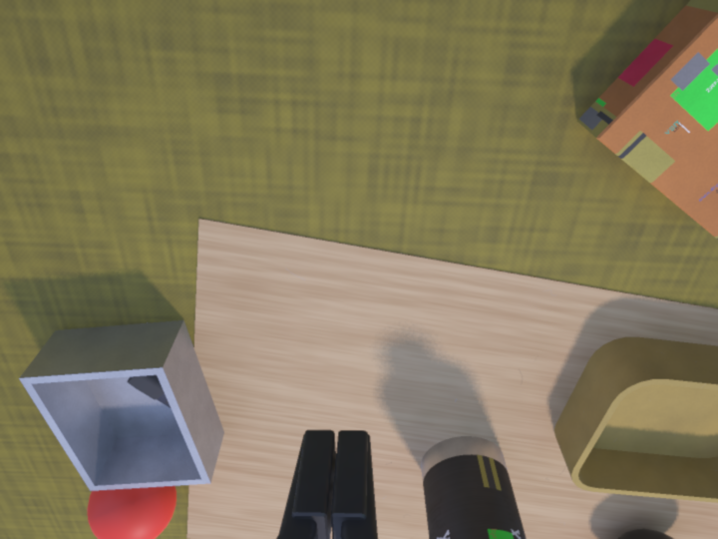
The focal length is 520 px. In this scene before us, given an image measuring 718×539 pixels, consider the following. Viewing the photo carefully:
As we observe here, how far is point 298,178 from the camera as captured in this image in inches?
10.07

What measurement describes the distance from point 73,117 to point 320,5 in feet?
0.410

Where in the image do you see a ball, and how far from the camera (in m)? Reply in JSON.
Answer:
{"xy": [131, 512], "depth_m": 0.331}

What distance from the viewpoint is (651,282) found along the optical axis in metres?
0.290

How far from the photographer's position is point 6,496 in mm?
400

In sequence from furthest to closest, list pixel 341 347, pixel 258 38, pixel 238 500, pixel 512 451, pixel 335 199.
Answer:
pixel 238 500 > pixel 512 451 > pixel 341 347 > pixel 335 199 > pixel 258 38

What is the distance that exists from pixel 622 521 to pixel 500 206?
12.29 inches

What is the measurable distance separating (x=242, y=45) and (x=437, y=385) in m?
0.226

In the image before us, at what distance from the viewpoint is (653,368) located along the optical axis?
0.288 meters

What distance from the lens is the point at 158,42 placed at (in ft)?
0.727

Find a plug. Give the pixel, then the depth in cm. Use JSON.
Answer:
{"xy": [150, 387], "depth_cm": 31.9}

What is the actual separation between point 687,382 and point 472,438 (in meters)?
0.137

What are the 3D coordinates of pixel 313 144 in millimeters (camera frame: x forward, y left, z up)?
(246, 22, 59)

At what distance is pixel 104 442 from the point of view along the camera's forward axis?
1.117 feet

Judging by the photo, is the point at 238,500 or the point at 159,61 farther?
the point at 238,500

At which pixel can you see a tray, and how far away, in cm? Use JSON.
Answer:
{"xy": [122, 415], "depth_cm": 34.4}

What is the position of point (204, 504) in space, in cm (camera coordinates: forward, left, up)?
(40.4, 12.0, -18.3)

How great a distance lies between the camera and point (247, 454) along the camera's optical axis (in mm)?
371

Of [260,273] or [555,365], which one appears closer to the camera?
[260,273]

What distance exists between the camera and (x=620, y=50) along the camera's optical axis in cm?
22.3
